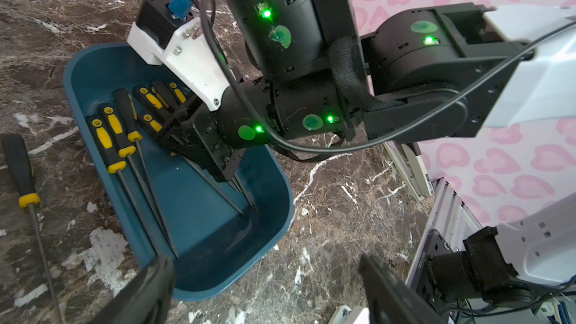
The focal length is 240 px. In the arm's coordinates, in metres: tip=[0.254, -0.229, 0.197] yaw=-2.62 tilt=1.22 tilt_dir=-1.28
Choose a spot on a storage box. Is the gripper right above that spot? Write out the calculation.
Storage box: pixel (196, 233)
Spot straight below the gripper: (156, 310)
Gap right in the image ≈ 0.024 m
Gap up in the image ≈ 0.066 m
Image right, in the arm's axes = (cos(yaw), sin(yaw)) = (cos(-2.62), sin(-2.62)) = (-0.867, -0.498)
Image up, in the arm's axes = (-sin(yaw), cos(yaw)) = (0.498, -0.867)
Move = gap right × image right + gap up × image up = 0.024 × (-0.867, -0.498) + 0.066 × (0.498, -0.867) = (0.012, -0.069) m
Target = tip + move = (0.254, -0.229) + (0.012, -0.069) = (0.266, -0.298) m
Length of the move = √(0.012² + (-0.069)²) = 0.070 m
Lined up (within 0.02 m)? 0.070 ≥ 0.02, so no
